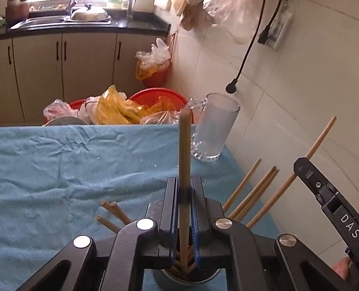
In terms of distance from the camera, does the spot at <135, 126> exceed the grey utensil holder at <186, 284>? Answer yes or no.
yes

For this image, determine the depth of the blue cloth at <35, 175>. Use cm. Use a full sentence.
The range from the camera to the blue cloth at <35, 175> is 34.6 cm.

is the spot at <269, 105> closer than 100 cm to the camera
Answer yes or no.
yes

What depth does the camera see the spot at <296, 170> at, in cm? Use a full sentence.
The estimated depth of the spot at <296, 170> from the camera is 17.8 cm.

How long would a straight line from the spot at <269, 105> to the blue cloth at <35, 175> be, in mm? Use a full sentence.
The vector from the spot at <269, 105> to the blue cloth at <35, 175> has a length of 613 mm.

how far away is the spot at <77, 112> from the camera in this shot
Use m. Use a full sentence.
The spot at <77, 112> appears at a camera distance of 0.776 m.

